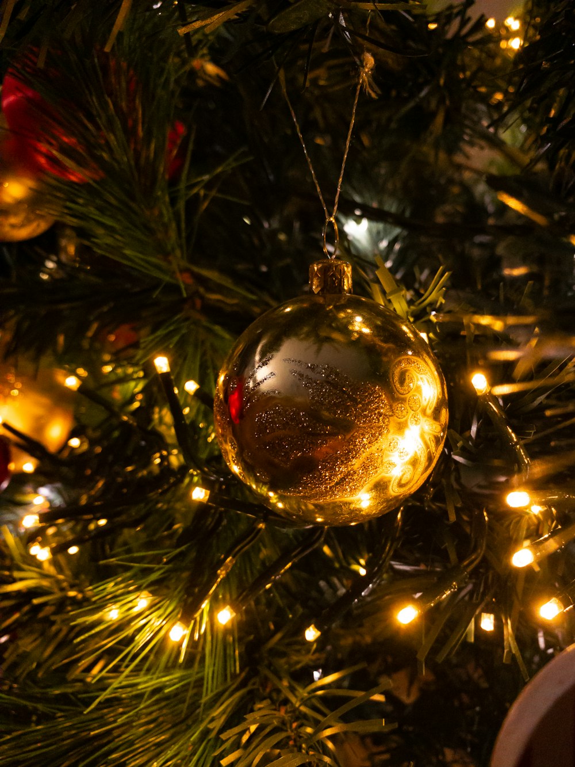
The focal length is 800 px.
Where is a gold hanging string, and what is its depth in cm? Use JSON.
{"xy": [347, 150], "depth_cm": 25.1}
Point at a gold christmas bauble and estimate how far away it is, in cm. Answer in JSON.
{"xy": [331, 409], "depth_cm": 23.1}
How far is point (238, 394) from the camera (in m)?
0.242
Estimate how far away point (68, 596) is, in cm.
32.8
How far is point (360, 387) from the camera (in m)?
0.232
